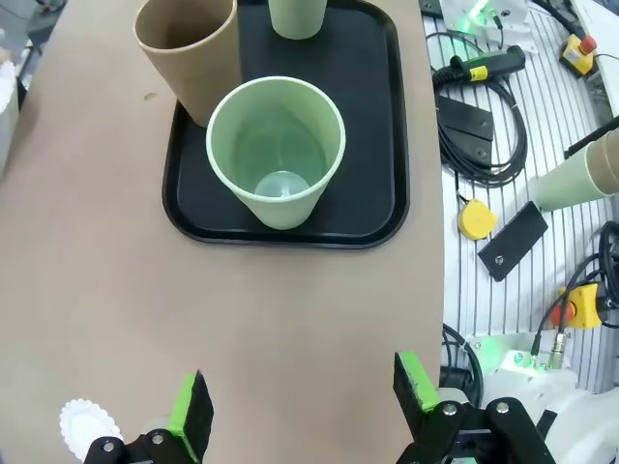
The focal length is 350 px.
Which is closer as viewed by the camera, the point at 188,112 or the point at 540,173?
the point at 188,112

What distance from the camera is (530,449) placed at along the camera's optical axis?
0.227ft

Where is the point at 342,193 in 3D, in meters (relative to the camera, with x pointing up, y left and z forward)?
(0.048, -0.041, 0.372)

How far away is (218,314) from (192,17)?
0.294m

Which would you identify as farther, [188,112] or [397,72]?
[397,72]

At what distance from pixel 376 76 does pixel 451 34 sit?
0.337 m

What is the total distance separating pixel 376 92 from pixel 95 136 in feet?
1.162

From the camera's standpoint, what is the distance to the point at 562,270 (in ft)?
1.699

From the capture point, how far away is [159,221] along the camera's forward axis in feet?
1.187

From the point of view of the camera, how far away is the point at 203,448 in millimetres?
103

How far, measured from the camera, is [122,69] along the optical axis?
1.276ft

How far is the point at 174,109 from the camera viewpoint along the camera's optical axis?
0.381 metres

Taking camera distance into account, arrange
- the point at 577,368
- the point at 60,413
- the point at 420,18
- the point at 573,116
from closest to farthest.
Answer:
the point at 60,413, the point at 420,18, the point at 577,368, the point at 573,116

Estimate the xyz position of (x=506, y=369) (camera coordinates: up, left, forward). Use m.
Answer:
(-0.199, -0.305, 0.445)

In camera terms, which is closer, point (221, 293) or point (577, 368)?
point (221, 293)

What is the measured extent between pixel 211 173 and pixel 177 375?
22.2 cm

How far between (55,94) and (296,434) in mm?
545

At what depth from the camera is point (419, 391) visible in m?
0.105

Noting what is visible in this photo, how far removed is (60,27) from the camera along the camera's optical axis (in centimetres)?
40.1

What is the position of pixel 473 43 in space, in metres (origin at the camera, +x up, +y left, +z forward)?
(0.393, -0.338, 0.569)

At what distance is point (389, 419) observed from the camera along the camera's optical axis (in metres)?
0.337

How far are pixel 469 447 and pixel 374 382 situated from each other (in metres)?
0.271

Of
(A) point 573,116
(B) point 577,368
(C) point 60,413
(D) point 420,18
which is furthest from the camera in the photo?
(A) point 573,116
